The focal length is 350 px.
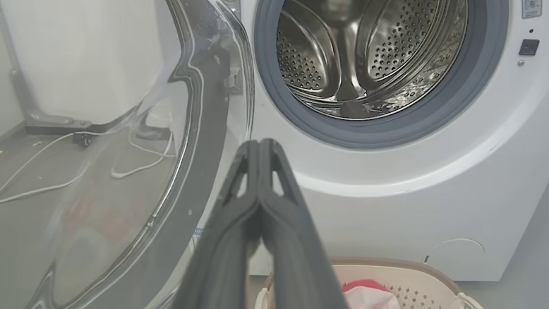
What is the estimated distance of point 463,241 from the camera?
628 mm

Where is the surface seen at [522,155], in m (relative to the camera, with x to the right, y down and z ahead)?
(0.382, 0.002, 0.527)

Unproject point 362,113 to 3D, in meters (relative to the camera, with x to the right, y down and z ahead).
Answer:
(0.141, -0.066, 0.557)

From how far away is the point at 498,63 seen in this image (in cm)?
47.3

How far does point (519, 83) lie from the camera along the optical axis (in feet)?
1.59

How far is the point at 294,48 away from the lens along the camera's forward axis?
2.773ft

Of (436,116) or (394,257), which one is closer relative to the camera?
(436,116)

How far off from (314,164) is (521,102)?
322 millimetres

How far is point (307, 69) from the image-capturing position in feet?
2.85

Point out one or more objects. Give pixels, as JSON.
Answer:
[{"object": "bulging clear glass bowl", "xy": [25, 130]}]

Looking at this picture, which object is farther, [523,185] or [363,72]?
[363,72]

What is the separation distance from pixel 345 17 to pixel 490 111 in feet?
1.39

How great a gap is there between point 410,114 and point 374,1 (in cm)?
37.9

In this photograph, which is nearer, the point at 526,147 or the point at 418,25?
the point at 526,147

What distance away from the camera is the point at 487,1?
0.43 m

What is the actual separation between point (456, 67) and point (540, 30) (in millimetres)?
113

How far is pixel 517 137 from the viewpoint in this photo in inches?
20.03

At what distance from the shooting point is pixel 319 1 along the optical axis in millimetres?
783
